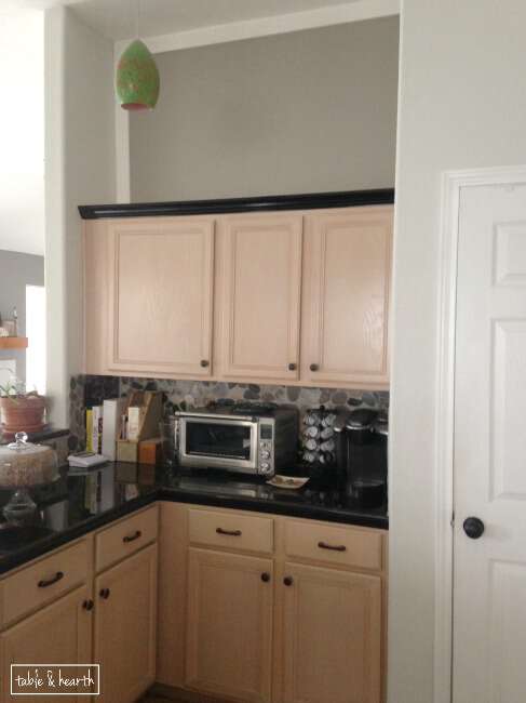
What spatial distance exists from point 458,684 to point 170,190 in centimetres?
252

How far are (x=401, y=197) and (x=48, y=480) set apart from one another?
1.60 metres

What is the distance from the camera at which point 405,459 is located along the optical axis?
7.40 feet

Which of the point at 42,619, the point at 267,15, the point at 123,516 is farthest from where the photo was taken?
the point at 267,15

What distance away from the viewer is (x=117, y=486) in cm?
270

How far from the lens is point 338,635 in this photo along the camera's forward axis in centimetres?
245

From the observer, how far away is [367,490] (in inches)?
101

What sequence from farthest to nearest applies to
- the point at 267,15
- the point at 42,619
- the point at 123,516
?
1. the point at 267,15
2. the point at 123,516
3. the point at 42,619

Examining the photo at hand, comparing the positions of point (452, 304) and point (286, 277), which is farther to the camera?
point (286, 277)

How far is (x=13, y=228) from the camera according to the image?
23.5ft

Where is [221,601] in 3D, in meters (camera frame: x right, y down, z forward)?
(-0.16, 1.00, 2.61)

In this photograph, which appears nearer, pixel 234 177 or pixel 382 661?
pixel 382 661

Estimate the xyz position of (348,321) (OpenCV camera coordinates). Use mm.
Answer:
(356, -124, 2711)

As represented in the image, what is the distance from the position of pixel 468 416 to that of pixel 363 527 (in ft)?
1.88

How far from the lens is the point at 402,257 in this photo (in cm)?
224

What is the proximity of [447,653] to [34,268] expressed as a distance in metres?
7.29

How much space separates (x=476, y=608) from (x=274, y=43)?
2.60m

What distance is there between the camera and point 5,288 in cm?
780

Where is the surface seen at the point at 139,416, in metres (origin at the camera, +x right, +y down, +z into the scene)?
(-0.59, 0.31, 3.12)

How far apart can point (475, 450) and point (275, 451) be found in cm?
94

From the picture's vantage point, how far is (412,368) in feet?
7.34

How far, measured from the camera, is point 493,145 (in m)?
2.12
